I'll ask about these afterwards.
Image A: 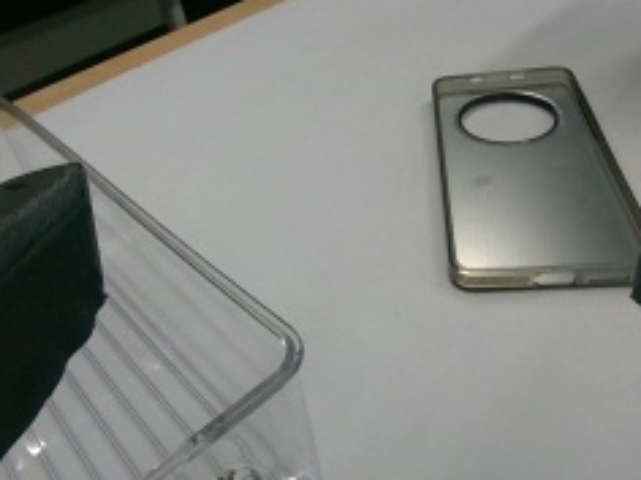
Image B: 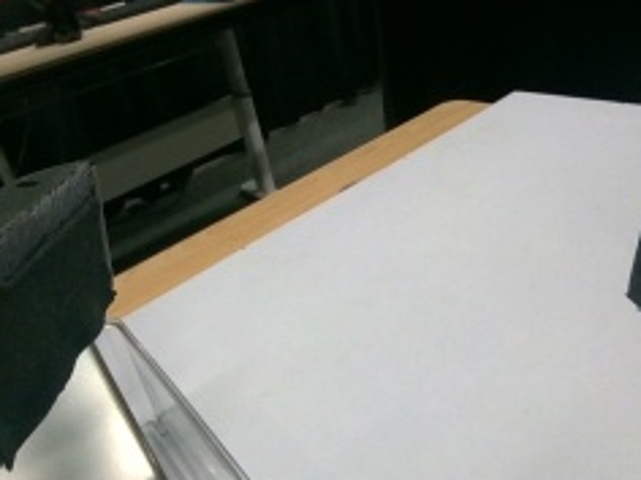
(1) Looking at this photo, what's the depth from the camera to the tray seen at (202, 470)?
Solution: 30.5 cm
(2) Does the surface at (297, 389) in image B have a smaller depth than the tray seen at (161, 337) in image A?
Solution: No
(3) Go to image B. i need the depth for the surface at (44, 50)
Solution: 123.0 cm
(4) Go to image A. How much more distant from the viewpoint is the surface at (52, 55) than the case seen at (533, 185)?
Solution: 140.4 cm
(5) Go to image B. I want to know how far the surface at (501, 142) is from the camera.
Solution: 57.9 cm
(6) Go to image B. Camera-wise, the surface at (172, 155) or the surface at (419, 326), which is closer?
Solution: The surface at (419, 326)
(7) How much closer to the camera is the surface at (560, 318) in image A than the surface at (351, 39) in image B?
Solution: 240.9 cm
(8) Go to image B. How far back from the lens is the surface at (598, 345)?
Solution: 32.4 cm
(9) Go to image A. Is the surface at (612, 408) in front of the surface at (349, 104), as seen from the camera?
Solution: Yes
